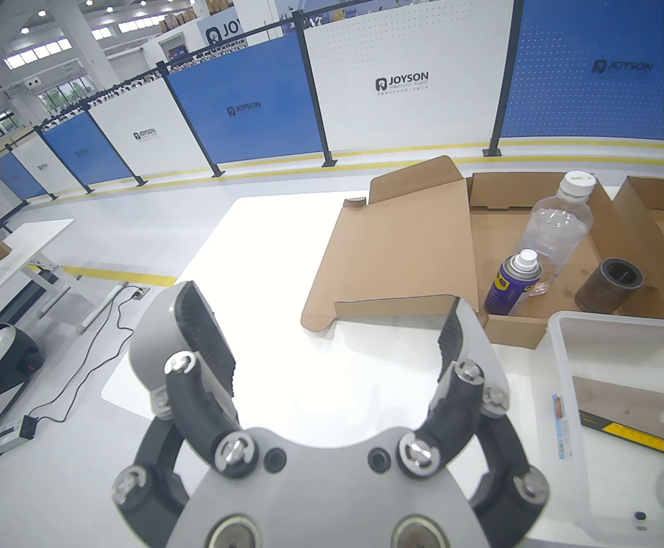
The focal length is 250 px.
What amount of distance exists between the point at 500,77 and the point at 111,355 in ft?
10.671

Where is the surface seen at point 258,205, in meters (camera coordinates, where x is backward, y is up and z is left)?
(-0.704, 0.226, 0.195)

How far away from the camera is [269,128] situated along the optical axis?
2457mm

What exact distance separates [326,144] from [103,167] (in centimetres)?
360.5

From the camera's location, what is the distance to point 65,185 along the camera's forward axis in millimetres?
4140

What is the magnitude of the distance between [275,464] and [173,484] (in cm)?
3.5

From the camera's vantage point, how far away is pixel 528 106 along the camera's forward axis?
1738mm

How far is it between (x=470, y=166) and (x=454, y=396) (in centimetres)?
245.2

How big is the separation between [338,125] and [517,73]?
1408 millimetres

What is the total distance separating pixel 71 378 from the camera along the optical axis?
4.650ft

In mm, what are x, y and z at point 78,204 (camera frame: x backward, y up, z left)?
(-3762, 1303, 4036)

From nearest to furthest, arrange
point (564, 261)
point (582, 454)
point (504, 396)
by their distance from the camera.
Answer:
point (504, 396) < point (582, 454) < point (564, 261)

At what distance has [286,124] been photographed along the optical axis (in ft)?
7.837

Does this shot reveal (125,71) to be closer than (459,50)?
No

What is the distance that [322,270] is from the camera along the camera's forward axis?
485mm

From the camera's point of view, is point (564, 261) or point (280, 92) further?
point (280, 92)

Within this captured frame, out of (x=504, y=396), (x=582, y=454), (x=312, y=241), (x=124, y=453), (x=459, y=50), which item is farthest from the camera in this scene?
(x=459, y=50)

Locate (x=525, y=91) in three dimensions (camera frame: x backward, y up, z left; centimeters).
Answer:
(-167.5, 142.4, -145.5)

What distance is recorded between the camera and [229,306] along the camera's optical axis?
0.490 m

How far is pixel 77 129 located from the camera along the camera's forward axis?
10.106 ft

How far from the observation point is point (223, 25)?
85.58 inches

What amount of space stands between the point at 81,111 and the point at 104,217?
1373mm

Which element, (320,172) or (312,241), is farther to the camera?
(320,172)
